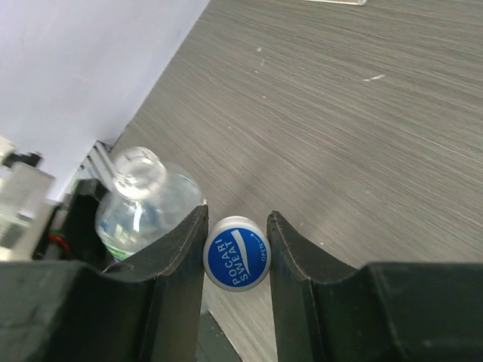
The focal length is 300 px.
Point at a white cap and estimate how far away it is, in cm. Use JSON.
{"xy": [237, 252], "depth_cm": 12.0}
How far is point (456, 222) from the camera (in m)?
0.276
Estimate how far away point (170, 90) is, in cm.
60.1
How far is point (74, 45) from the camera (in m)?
0.577
